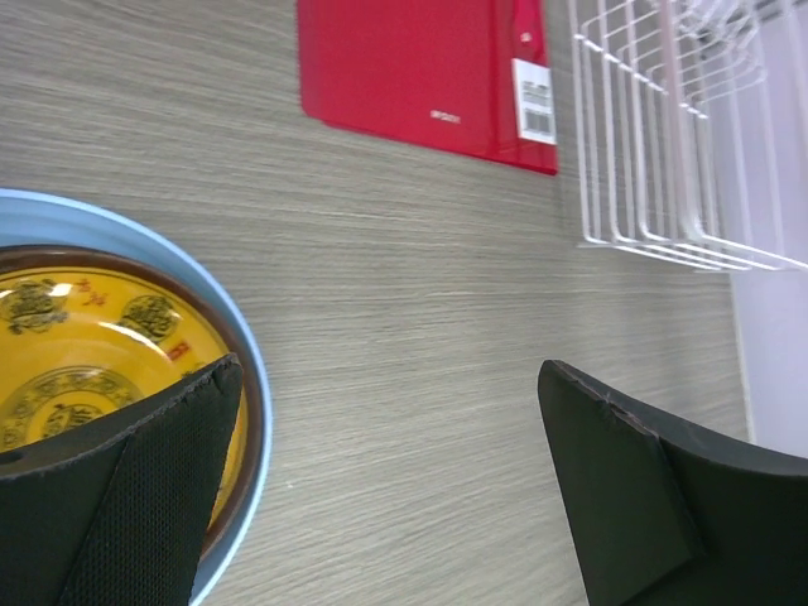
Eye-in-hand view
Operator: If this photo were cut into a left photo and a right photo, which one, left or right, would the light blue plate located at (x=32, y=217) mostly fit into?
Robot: left
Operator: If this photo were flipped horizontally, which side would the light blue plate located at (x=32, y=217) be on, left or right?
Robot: right
